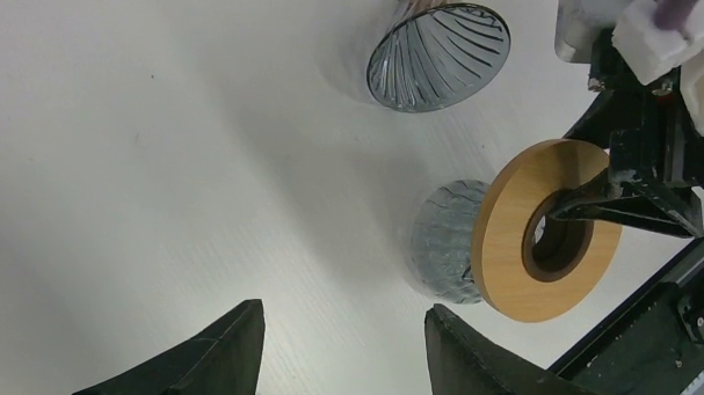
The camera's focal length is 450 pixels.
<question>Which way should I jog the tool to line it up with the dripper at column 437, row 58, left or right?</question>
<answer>right</answer>
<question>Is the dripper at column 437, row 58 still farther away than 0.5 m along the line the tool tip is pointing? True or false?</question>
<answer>false</answer>
